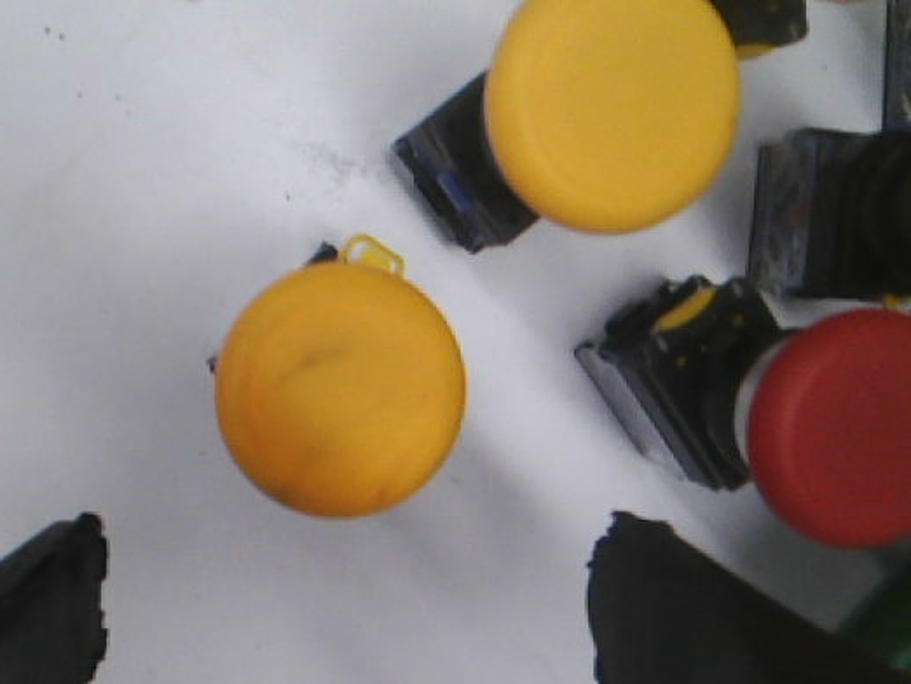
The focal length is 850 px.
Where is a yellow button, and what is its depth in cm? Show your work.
Location: (609, 95)
Edge pixels: (486, 116), (737, 116)
Span in pixels = 737 - 486 = 251 px
Real span: about 3.7 cm
Depth = focal length * real span / span in pixels = 850 * 3.7 / 251 = 12.5 cm
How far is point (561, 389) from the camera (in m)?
0.210
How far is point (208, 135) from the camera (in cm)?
19.2
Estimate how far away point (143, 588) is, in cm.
20.4
